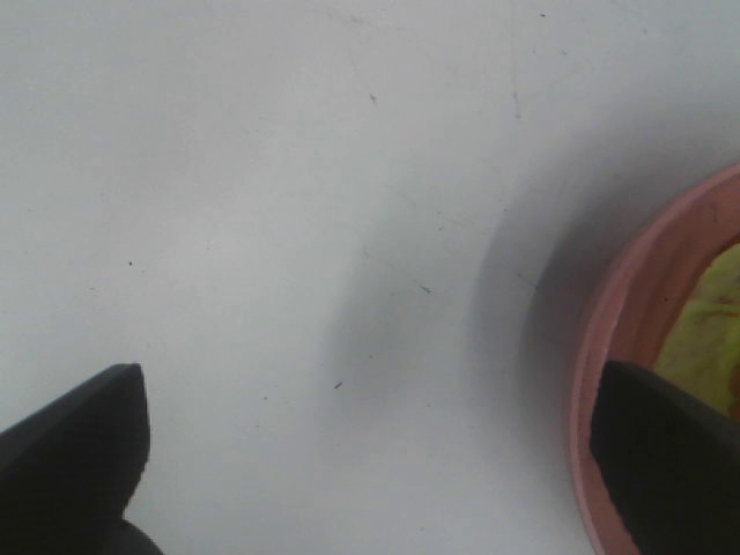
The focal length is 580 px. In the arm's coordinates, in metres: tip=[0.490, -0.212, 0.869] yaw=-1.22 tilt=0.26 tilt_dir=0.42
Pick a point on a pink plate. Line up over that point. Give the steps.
Pink plate: pixel (607, 334)
Where the gripper would land: (368, 300)
Gap right in the picture ~ 0.094 m
Gap up in the picture ~ -0.010 m
Picture right, in the arm's axes = (cos(yaw), sin(yaw)) = (cos(-1.22), sin(-1.22)) = (0.344, -0.939)
Picture up, in the arm's axes = (-sin(yaw), cos(yaw)) = (0.939, 0.344)
Move = gap right * picture right + gap up * picture up = 0.094 * (0.344, -0.939) + (-0.010) * (0.939, 0.344) = (0.023, -0.092) m
Target = tip + move = (0.490, -0.212) + (0.023, -0.092) = (0.513, -0.304) m
Length of the move = sqrt(0.023**2 + (-0.092)**2) = 0.095 m
Lined up to begin with (within 0.02 m)? 0.095 >= 0.02, so no
